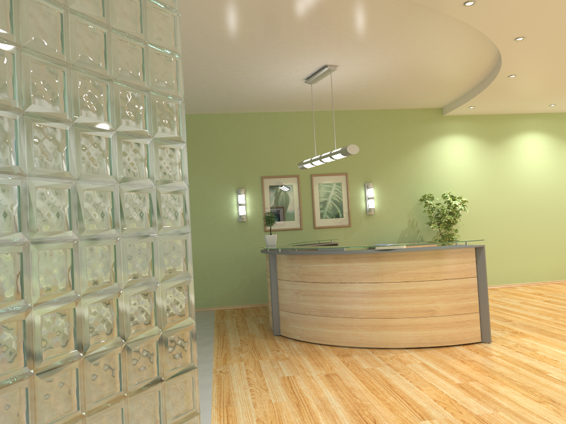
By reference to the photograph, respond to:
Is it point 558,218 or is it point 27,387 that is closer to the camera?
point 27,387

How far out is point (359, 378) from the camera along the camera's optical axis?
4409mm

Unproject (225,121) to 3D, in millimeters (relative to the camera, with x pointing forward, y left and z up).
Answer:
(8806, 1038, 1633)

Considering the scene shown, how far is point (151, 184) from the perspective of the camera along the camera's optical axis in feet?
6.59

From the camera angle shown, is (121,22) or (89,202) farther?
(121,22)

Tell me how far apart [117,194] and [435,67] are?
602 centimetres

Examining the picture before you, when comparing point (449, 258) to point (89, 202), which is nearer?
point (89, 202)

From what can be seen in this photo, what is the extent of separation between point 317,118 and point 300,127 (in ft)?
1.15

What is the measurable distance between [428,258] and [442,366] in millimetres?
1189

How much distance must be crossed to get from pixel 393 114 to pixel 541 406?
21.5ft

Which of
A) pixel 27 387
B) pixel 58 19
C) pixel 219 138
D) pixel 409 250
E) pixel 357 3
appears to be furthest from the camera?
pixel 219 138

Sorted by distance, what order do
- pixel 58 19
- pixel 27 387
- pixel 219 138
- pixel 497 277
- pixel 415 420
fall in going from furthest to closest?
pixel 497 277 → pixel 219 138 → pixel 415 420 → pixel 58 19 → pixel 27 387

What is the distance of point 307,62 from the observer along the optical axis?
20.7ft

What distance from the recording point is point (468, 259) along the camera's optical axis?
17.7 ft

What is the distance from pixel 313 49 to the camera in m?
5.88

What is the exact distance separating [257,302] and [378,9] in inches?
217

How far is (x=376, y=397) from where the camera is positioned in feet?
12.8

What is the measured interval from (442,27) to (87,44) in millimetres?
4639

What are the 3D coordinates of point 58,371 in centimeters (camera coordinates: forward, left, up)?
(156, 71, -51)

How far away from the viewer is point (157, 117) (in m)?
2.06

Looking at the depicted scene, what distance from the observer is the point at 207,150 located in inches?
344

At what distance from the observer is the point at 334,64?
647 cm

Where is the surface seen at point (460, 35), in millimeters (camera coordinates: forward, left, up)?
(5682, -2053, 2047)
